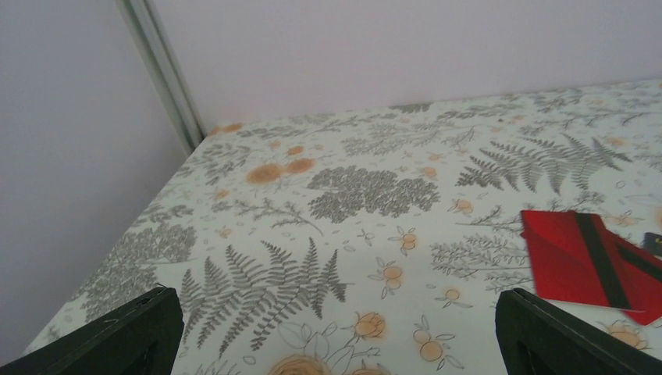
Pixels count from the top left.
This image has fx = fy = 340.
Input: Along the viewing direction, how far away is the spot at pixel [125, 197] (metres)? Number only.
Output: 0.384
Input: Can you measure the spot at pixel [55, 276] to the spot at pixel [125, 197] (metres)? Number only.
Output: 0.111
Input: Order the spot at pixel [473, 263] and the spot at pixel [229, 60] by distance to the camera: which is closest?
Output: spot at pixel [473, 263]
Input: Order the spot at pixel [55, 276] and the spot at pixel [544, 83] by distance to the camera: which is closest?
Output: spot at pixel [55, 276]
